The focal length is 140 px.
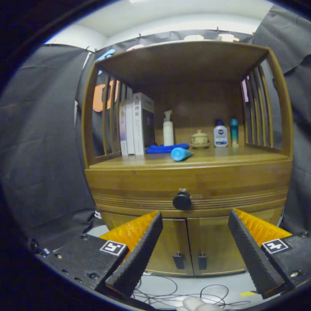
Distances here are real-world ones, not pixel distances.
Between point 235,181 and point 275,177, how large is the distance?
0.342 ft

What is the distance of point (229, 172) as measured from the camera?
0.257 m

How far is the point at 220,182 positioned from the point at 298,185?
2.541 feet

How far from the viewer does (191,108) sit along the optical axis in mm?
596

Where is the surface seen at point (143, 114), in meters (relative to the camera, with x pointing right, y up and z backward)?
(-0.054, 0.183, -0.527)

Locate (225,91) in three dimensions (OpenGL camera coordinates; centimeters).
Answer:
(30.9, 35.7, -53.5)

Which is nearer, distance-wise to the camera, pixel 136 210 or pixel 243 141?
pixel 136 210

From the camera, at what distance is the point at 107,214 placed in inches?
14.44

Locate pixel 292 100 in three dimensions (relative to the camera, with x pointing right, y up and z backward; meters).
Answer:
(0.821, 0.434, -0.474)

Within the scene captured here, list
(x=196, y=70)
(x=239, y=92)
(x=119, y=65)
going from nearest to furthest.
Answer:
(x=119, y=65) < (x=196, y=70) < (x=239, y=92)

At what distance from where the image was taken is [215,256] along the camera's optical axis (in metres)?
0.296

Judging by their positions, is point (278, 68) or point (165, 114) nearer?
point (278, 68)

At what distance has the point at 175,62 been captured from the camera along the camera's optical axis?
38.0 cm

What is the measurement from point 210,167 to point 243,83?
1.755 ft

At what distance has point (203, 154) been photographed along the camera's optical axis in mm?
390

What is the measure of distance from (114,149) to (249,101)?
572mm

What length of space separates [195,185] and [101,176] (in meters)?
0.237

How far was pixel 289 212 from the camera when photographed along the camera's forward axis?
52.5cm

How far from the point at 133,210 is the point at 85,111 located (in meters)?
0.331

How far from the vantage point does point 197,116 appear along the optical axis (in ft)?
1.947

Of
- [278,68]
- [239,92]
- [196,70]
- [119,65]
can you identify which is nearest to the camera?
[278,68]

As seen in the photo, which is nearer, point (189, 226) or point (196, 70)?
point (189, 226)

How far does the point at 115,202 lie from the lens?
345mm
